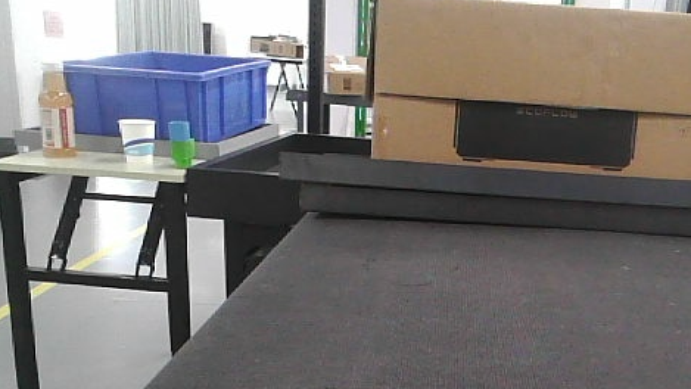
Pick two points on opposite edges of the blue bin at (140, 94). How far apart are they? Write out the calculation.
Real span ≈ 42.1 cm
Edges: (68, 90), (265, 102)
Span in the image = sqrt((265 - 68)^2 + (102 - 90)^2) = 197 px
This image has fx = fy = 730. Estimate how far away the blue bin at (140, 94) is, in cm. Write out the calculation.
Distance from the camera = focal length * real span / span in the image = 730 * 42.1 / 197 = 156.0 cm
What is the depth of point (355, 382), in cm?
51.0
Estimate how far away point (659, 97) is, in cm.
93.4
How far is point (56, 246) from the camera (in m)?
1.384
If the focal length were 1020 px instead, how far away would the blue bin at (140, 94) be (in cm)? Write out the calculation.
Distance from the camera = focal length * real span / span in the image = 1020 * 42.1 / 197 = 218.0 cm
